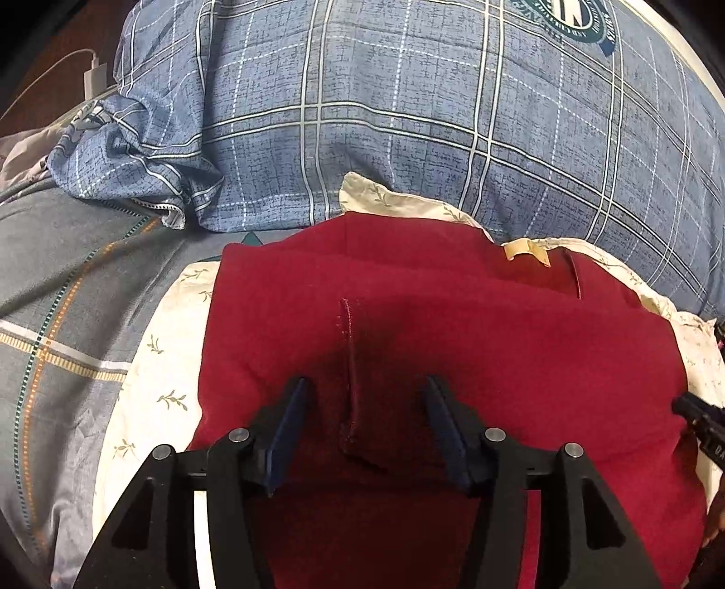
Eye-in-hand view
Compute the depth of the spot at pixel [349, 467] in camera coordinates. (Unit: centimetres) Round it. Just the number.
9
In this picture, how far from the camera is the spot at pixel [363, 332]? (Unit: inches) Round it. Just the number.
5
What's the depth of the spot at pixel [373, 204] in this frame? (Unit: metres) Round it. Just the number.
0.22
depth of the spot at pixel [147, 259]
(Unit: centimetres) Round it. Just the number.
19
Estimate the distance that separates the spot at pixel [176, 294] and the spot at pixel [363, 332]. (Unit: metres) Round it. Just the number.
0.16
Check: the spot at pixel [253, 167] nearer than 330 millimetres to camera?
Yes.
